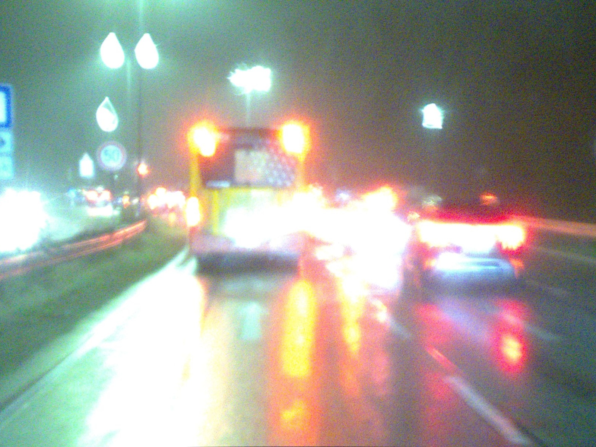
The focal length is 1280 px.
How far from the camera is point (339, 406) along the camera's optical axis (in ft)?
31.6

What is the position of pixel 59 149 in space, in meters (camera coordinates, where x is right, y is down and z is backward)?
(-3.30, -1.02, -17.64)

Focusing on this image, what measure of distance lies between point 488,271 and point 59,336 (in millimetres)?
8888

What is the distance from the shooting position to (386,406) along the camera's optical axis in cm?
975

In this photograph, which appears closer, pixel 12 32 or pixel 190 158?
pixel 12 32

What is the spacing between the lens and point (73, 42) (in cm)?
1750

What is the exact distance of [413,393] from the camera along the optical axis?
34.5ft

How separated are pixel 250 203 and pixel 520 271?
25.7ft

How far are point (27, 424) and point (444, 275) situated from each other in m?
12.7

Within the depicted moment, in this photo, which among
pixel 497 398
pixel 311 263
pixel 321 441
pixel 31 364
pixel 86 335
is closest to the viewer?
pixel 321 441

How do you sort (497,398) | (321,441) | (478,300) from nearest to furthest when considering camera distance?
(321,441) < (497,398) < (478,300)

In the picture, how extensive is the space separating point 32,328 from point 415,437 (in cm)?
701

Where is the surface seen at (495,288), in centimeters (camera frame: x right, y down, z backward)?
(321, 106, -2081)

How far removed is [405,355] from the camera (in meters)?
12.9

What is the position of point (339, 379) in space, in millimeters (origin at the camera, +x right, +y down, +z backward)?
(368, 1374, -11365)

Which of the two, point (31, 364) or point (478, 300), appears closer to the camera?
point (31, 364)

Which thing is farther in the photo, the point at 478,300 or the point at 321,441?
the point at 478,300

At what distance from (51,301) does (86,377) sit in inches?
268

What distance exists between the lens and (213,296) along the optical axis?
2704cm

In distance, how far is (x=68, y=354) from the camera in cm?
1280

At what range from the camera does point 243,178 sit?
88.7ft

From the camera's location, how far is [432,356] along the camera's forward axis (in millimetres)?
12845

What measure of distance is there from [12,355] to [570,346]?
5911 mm
